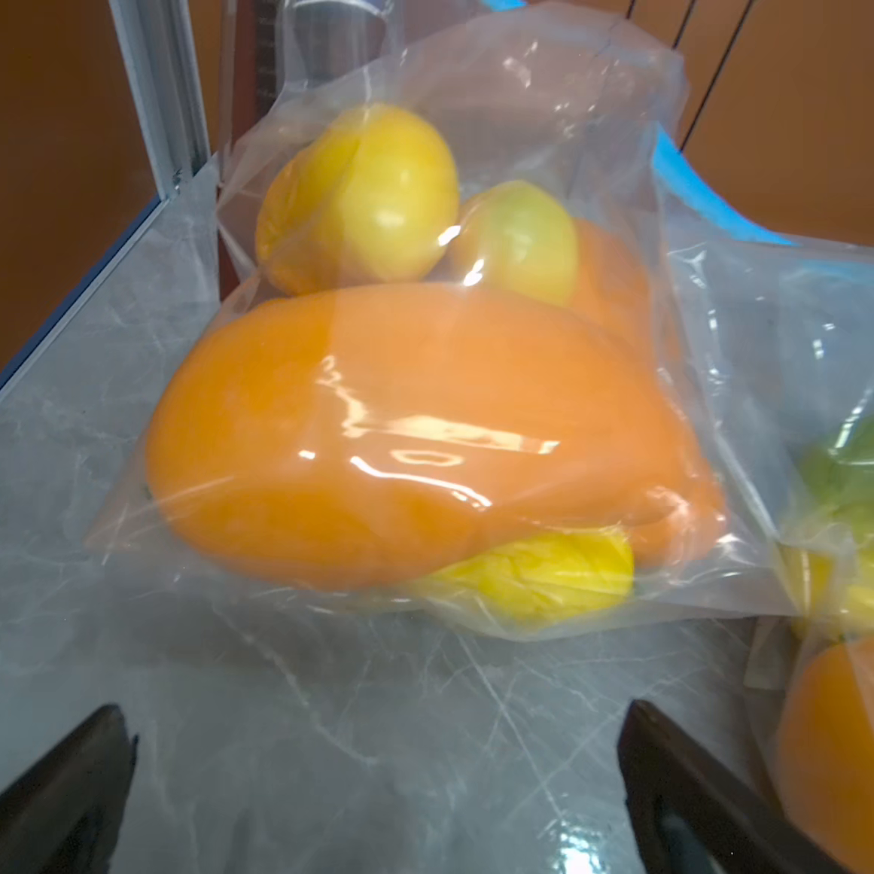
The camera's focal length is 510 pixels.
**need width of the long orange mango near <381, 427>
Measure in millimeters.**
I'd say 67 millimeters.

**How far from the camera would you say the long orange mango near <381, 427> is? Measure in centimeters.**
About 11.3 centimeters from the camera.

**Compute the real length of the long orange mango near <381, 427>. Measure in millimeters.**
Maybe 134 millimeters.

